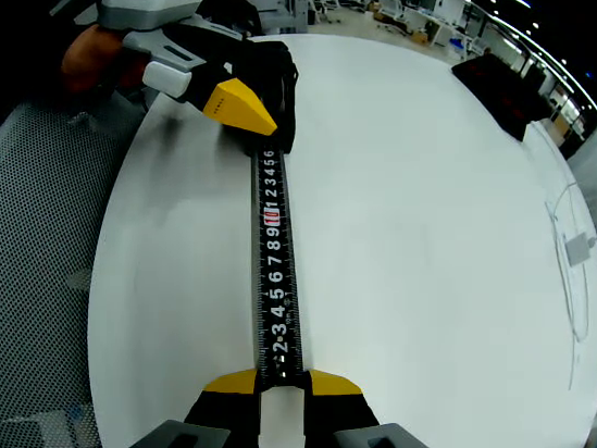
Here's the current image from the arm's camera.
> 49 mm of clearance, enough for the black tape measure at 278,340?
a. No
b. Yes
b. Yes
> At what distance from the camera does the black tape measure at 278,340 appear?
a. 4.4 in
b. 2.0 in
a. 4.4 in
